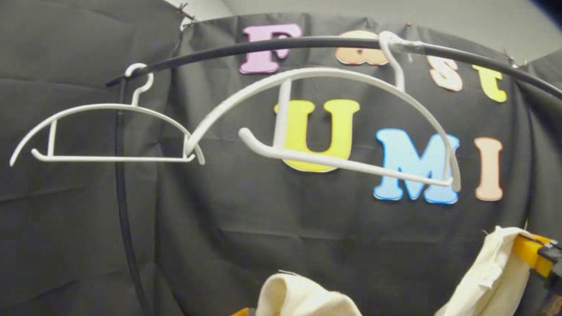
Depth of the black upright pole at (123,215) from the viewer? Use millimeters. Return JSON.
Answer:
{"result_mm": 413}
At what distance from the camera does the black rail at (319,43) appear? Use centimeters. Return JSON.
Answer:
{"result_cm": 28.0}
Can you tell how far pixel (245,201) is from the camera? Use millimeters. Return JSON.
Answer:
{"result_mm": 922}
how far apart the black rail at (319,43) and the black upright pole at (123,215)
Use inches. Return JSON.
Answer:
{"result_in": 19.6}
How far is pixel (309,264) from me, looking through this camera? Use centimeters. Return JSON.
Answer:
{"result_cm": 83.7}
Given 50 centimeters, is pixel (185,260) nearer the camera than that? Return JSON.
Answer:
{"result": false}
